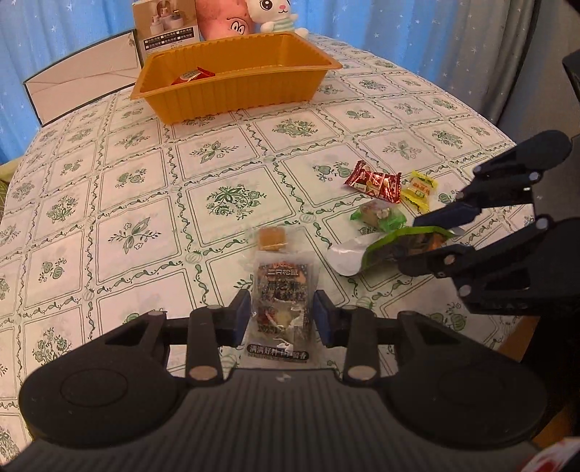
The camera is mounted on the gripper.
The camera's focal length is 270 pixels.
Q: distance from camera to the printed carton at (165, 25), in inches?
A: about 16.0 in
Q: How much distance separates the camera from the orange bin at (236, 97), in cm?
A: about 31.9 cm
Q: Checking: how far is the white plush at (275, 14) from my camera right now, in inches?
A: about 18.2 in
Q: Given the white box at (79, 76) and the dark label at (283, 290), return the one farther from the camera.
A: the white box
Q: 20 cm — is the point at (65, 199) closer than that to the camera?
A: no
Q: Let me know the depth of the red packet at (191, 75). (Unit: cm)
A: about 36.0 cm
